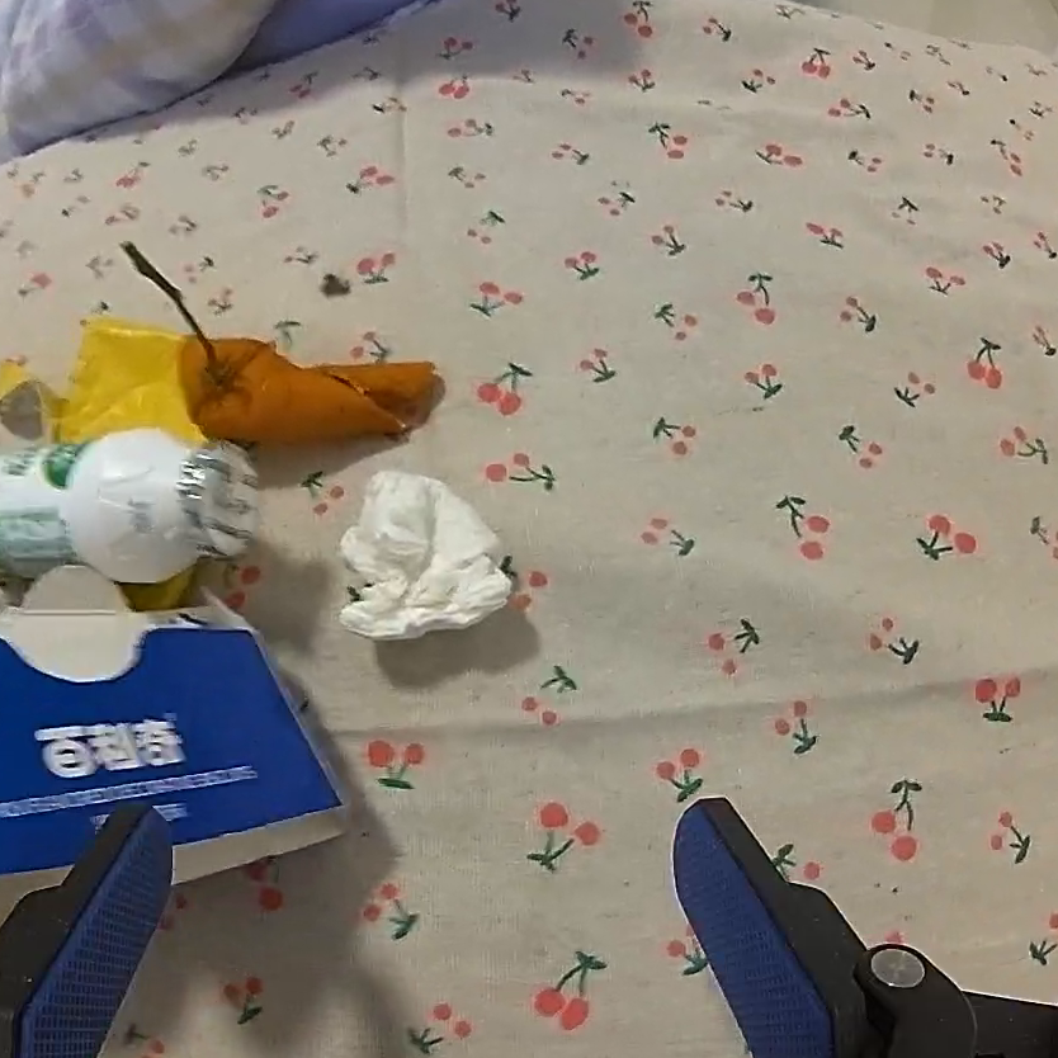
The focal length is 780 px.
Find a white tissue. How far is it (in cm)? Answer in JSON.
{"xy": [420, 556], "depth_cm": 17.9}
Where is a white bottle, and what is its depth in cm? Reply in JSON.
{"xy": [90, 505], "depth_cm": 16.7}
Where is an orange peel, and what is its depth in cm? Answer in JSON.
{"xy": [320, 391], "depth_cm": 20.0}
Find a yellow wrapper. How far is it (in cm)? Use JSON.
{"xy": [117, 374], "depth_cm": 22.4}
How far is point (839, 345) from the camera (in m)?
0.199
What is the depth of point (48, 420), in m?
0.226
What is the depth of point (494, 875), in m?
0.168
